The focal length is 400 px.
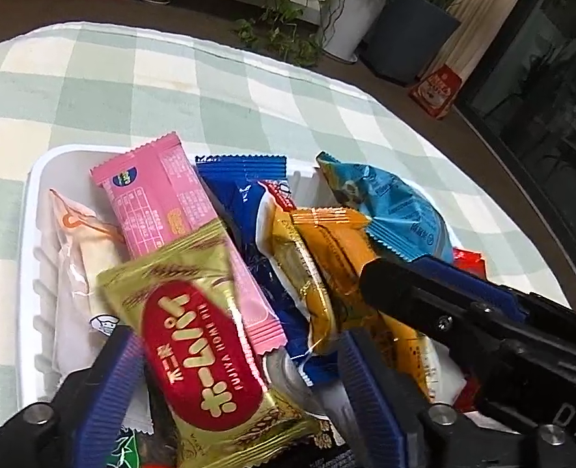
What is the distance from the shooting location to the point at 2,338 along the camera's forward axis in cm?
14.0

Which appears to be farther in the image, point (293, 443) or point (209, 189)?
point (209, 189)

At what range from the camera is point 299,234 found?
0.194 meters

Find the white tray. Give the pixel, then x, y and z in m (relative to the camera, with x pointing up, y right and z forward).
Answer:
(27, 271), at (-0.015, -0.102, 0.133)

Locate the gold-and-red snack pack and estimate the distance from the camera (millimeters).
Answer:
[209, 358], 126 millimeters

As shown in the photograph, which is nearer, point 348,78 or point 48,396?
point 48,396

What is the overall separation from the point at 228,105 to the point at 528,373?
0.304 metres

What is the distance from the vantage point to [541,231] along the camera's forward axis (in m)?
2.099

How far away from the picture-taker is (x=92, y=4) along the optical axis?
144.7 cm

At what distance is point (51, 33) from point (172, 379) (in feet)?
1.127

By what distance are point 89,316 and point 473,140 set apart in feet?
8.999

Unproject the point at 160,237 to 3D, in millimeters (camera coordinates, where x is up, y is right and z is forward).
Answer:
(-2, -54, 164)

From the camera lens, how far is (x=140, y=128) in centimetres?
26.7

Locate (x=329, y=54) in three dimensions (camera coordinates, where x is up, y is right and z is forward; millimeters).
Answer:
(1031, 261, 2145)

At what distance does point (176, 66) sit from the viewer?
0.338 meters

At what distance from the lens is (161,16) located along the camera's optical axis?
157.8cm

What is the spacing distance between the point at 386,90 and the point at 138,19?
1429mm

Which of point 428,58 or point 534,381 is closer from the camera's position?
point 534,381

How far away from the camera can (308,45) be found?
2.006 metres
